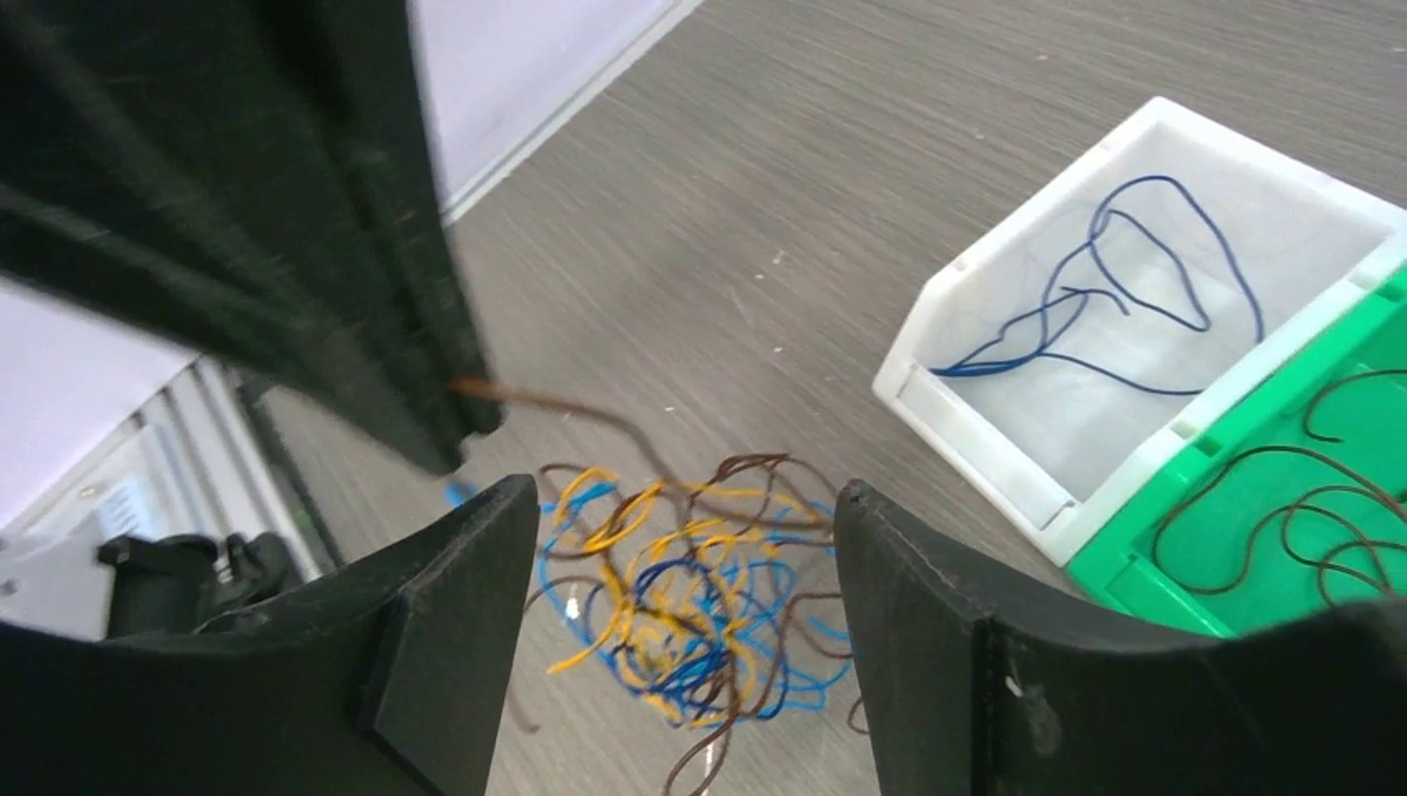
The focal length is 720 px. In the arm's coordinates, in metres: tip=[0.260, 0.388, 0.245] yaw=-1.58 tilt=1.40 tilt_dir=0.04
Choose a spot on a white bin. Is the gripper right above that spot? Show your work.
White bin: at (1052, 435)
Going straight down, the gripper lands at: (833, 675)
Error right in the picture ≈ 0.120 m
Error up in the picture ≈ 0.103 m
Picture right, in the arm's axes = (cos(yaw), sin(yaw)) = (cos(-1.58), sin(-1.58)) = (-0.009, -1.000)
Picture up, in the arm's axes = (-sin(yaw), cos(yaw)) = (1.000, -0.009)
Move = error right × picture right + error up × picture up = 0.120 × (-0.009, -1.000) + 0.103 × (1.000, -0.009) = (0.102, -0.121) m
New position = tip + move = (0.260, 0.388) + (0.102, -0.121) = (0.362, 0.267) m
Length of the move = √(0.102² + (-0.121)²) = 0.158 m
Lined up (within 0.02 m)? 0.158 ≥ 0.02, so no
